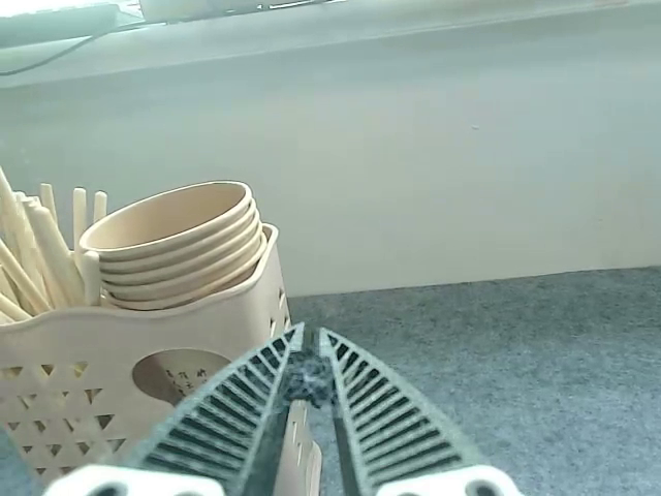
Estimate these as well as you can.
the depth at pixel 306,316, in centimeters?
It's roughly 46.0 cm from the lens.
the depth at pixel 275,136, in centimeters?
It's roughly 43.1 cm from the lens.
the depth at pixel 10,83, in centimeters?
It's roughly 39.4 cm from the lens.
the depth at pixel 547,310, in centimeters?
It's roughly 41.6 cm from the lens.
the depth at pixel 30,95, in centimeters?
It's roughly 42.9 cm from the lens.
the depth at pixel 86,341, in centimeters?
It's roughly 19.6 cm from the lens.
